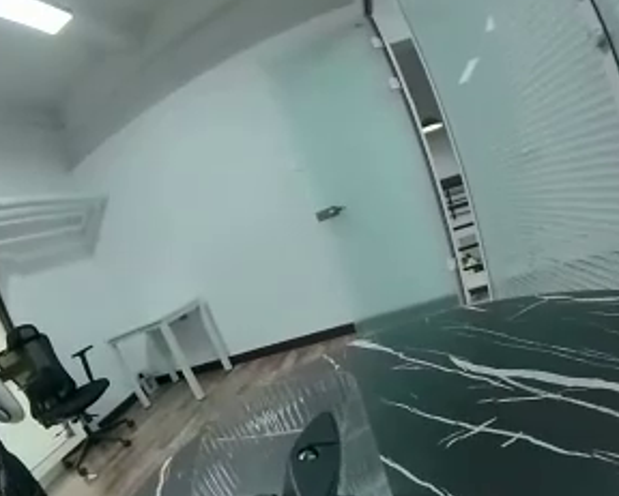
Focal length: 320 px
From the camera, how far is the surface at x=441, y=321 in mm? Around 501 millimeters
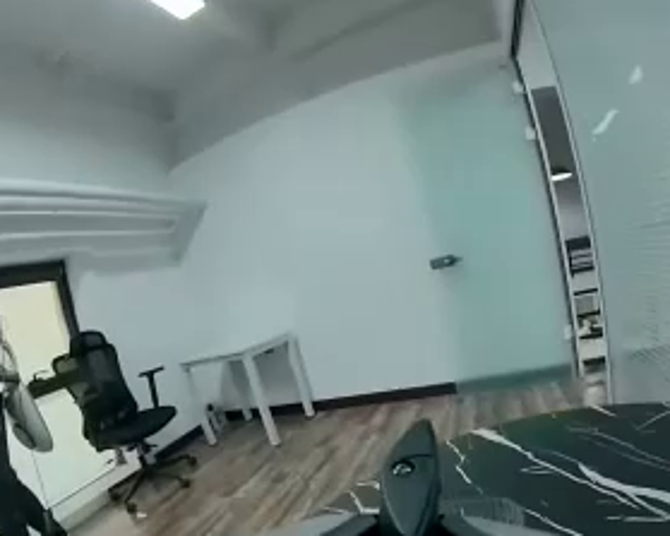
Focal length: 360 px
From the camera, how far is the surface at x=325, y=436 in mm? Around 2450 millimeters
